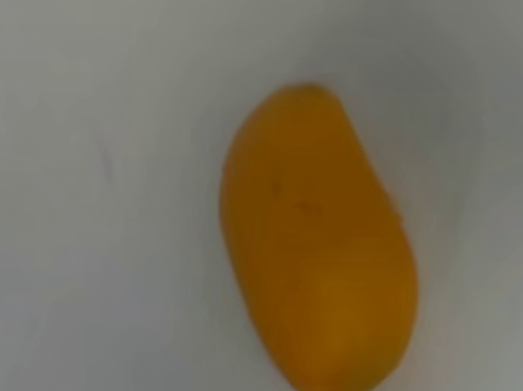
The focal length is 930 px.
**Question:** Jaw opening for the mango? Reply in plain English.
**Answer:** From the image, the width of the mango is estimated at 2.5 inches.

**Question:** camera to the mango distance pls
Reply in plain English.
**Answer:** As far as I can tell, the mango is 12.6 inches from the camera.

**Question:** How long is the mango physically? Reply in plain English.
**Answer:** At its longest, the mango measures roughly 4.4 inches.

